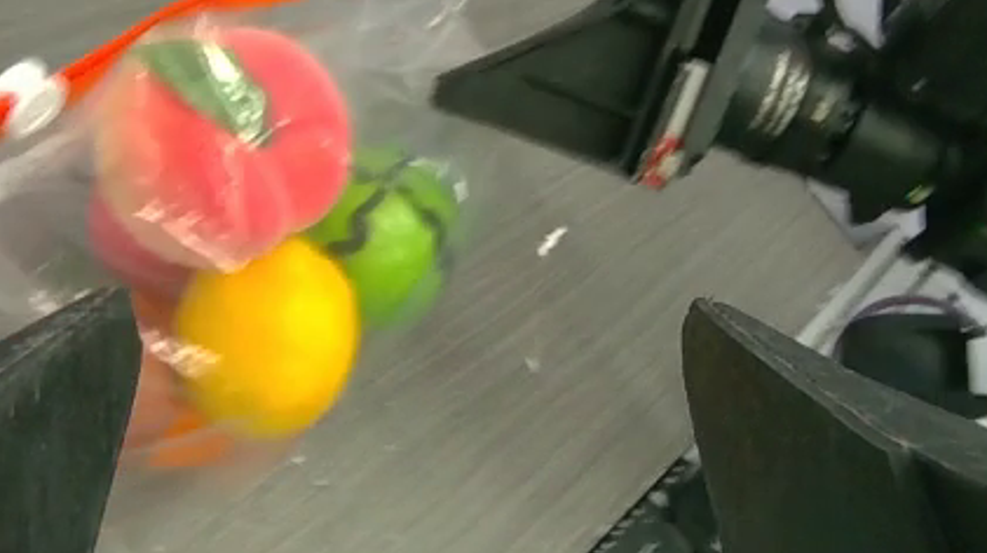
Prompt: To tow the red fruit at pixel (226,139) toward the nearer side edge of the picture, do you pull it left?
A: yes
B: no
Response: A

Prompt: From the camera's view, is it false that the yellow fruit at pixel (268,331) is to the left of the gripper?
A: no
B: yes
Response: A

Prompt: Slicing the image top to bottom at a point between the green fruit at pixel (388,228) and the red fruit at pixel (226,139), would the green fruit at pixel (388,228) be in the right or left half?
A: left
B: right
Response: B

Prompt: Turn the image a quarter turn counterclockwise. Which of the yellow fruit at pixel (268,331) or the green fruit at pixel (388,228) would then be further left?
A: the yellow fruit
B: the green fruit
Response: B

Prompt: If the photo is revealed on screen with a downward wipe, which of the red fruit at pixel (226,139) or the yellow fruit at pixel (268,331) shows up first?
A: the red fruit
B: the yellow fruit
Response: A

